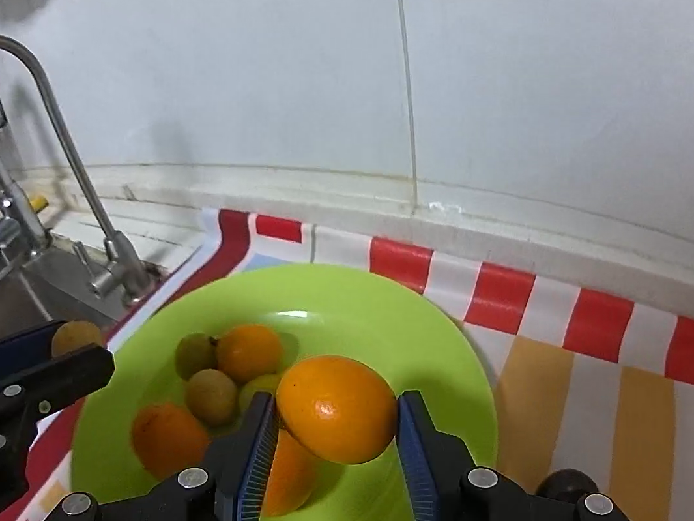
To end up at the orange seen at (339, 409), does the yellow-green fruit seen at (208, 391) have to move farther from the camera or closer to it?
closer
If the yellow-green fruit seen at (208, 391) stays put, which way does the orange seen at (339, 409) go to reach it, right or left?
left
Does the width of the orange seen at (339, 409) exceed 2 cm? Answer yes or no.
yes
